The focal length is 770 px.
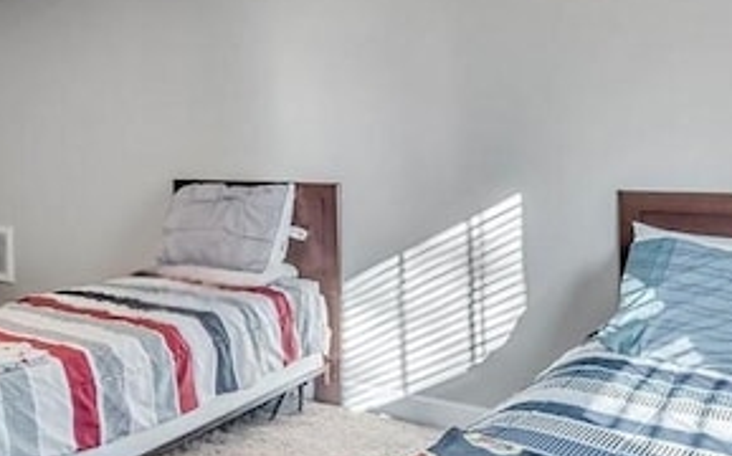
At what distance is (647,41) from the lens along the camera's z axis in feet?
9.97

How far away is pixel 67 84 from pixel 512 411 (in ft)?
11.7

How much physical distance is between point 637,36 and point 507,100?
0.53 metres

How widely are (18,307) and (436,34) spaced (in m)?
2.12

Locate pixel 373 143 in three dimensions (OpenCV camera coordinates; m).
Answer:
(0.02, -0.40, 3.58)

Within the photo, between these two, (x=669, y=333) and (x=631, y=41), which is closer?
(x=669, y=333)

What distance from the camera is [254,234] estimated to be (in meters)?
3.60

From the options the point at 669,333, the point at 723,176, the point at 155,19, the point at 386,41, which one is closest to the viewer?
the point at 669,333

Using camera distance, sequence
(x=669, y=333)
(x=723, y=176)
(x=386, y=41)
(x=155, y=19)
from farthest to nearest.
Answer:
(x=155, y=19)
(x=386, y=41)
(x=723, y=176)
(x=669, y=333)

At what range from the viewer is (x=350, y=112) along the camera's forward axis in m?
3.62

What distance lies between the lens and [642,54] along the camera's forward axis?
305 centimetres

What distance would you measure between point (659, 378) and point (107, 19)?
3.46 metres

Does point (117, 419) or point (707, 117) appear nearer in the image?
point (117, 419)

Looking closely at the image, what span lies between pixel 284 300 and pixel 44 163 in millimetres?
2237

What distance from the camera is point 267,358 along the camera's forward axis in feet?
10.6

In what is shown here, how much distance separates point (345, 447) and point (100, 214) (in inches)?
83.9

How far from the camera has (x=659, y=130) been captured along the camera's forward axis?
3048 millimetres

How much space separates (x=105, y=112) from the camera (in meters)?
4.38

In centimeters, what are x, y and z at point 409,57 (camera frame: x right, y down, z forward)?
(18, -77, 345)

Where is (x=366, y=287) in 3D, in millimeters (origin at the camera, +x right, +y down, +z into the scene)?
(-19, 267, 3678)

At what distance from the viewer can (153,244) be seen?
14.0ft

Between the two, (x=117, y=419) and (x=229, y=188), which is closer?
(x=117, y=419)

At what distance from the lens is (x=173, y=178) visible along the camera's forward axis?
4.16 m
